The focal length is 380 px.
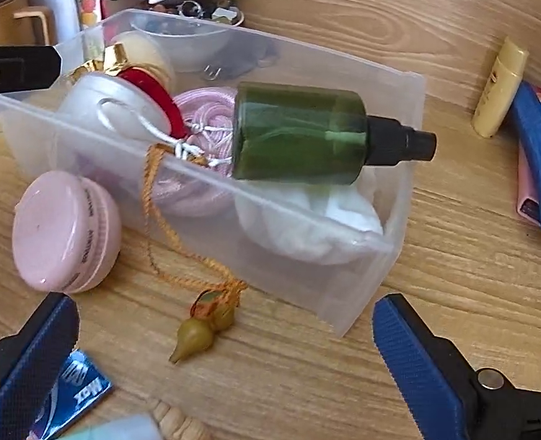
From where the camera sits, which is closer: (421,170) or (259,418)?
(259,418)

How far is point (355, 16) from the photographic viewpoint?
340 mm

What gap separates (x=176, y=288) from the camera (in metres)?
0.201

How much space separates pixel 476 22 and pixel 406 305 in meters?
0.340

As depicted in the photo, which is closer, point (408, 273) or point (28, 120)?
point (28, 120)

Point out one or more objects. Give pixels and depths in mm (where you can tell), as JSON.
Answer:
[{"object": "gourd charm", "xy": [195, 338], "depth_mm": 171}, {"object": "pink round case", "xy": [64, 230], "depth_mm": 154}, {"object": "green spray bottle", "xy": [304, 139], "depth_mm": 142}, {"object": "clear plastic bin", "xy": [353, 272]}, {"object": "shell", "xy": [185, 429], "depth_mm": 141}]

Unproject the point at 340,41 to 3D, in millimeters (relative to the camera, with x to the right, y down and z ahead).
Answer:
(77, -183, 363)

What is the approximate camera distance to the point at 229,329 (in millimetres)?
190

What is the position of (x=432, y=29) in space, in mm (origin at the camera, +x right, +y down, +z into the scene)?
(170, -186, 326)

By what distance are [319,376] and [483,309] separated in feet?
0.387

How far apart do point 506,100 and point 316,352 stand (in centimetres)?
29.1

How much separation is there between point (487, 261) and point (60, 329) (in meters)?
0.258

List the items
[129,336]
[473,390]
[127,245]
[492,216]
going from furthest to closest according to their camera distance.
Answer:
1. [492,216]
2. [127,245]
3. [129,336]
4. [473,390]

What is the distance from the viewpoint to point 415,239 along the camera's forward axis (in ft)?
0.804

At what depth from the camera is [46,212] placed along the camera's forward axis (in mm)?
162

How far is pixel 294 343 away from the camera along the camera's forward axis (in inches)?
7.47

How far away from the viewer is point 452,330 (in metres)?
0.202

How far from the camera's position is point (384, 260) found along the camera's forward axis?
14.2 cm
